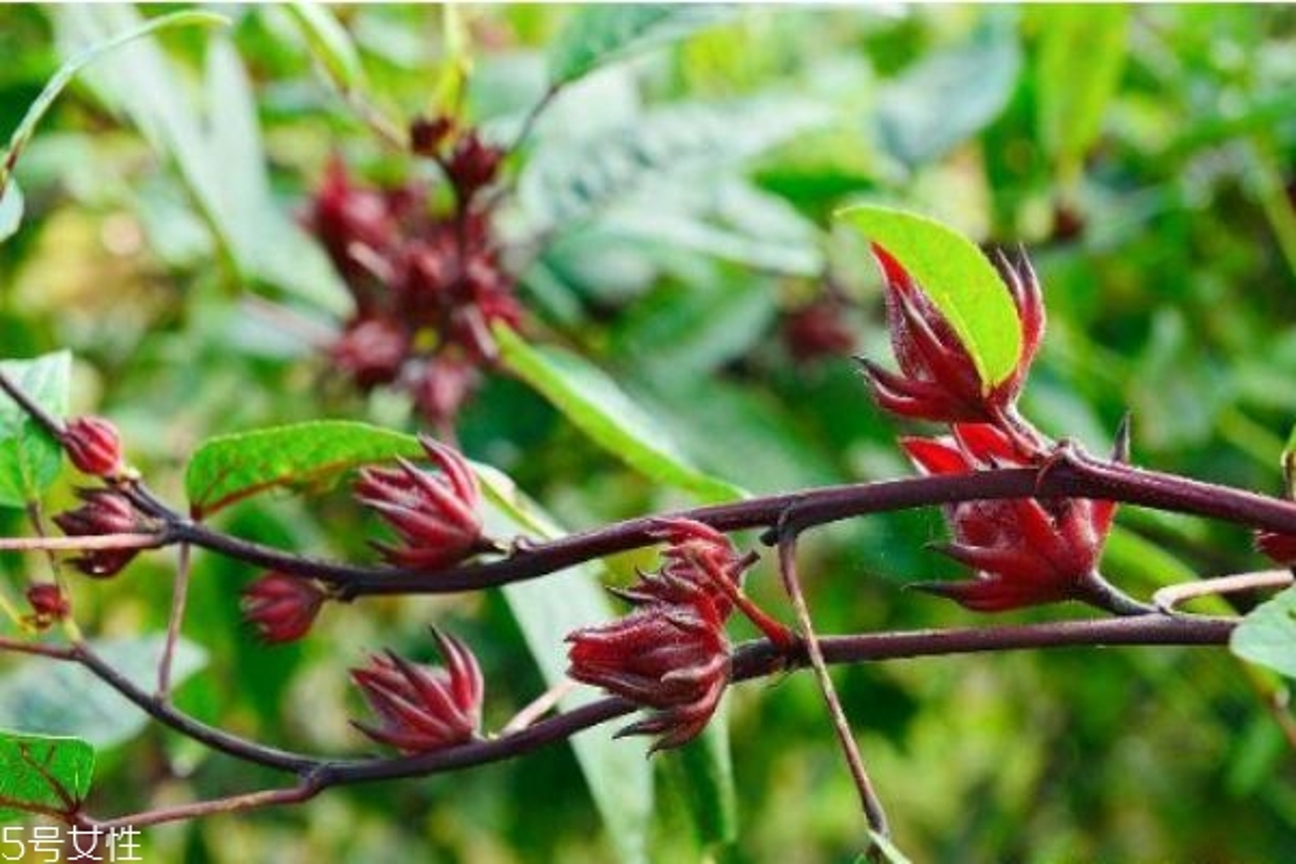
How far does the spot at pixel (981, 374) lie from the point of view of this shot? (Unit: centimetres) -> 83
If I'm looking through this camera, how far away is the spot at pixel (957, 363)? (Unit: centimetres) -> 83
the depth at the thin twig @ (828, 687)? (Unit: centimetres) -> 83
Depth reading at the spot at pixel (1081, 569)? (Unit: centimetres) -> 84
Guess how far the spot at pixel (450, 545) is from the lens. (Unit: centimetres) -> 90
